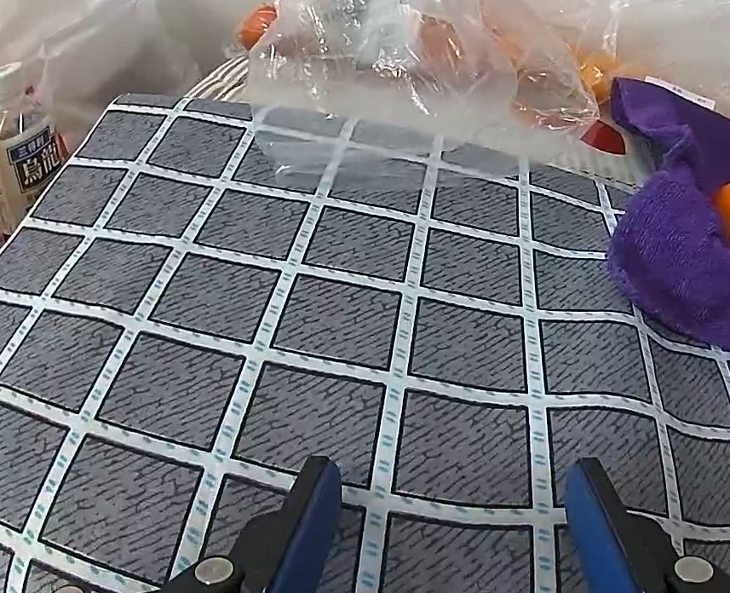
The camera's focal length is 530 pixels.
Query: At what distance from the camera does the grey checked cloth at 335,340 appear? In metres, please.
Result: About 0.161 m
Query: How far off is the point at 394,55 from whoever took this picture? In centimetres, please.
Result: About 26.2 cm
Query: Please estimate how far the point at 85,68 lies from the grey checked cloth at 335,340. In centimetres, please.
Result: About 34.2 cm
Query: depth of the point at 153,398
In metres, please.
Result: About 0.139 m
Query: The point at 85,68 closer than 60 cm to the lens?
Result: Yes
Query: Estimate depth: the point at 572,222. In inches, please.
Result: About 8.6 in
